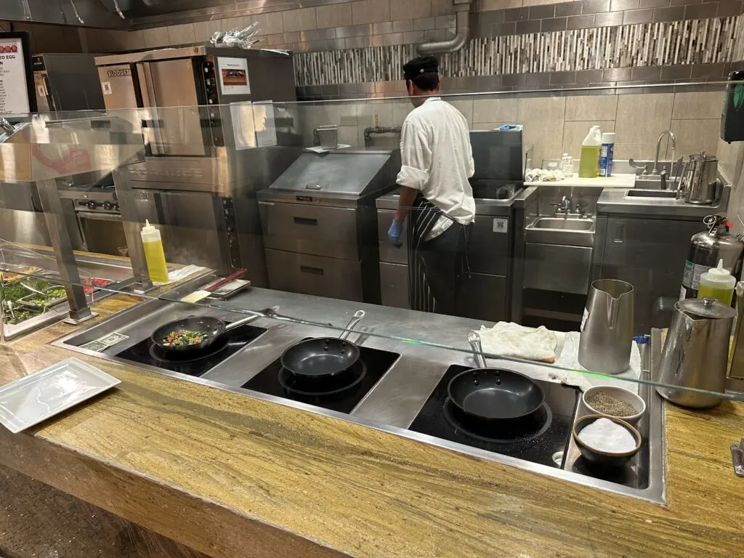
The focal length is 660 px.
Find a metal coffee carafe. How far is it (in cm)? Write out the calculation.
Location: (695, 352)
Edges: (685, 405), (708, 297)
Size in the image = √((708 − 685)² + (405 − 297)²) = 110 px
True size ≈ 21.4 cm
Distance from the camera = focal length × true size ÷ size in the image = 660 × 21.4 ÷ 110 = 128.4 cm
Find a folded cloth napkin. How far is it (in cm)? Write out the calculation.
Location: (519, 341)
Edges: (478, 333), (556, 346)
Size in the image = √((556 − 478)² + (346 − 333)²) = 79 px
True size ≈ 17.6 cm
Distance from the camera = focal length × true size ÷ size in the image = 660 × 17.6 ÷ 79 = 147.0 cm
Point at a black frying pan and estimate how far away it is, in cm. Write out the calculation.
Location: (200, 327)
Edges: (152, 340), (268, 310)
Size in the image = √((268 − 152)² + (340 − 310)²) = 120 px
True size ≈ 33.9 cm
Distance from the camera = focal length × true size ÷ size in the image = 660 × 33.9 ÷ 120 = 186.4 cm
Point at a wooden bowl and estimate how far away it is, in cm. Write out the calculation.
Location: (599, 454)
Edges: (572, 432), (636, 453)
Size in the image = √((636 − 572)² + (453 − 432)²) = 67 px
True size ≈ 12.8 cm
Distance from the camera = focal length × true size ÷ size in the image = 660 × 12.8 ÷ 67 = 126.1 cm
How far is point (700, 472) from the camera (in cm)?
122.4
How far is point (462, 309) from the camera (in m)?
1.668
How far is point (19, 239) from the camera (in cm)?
201.6
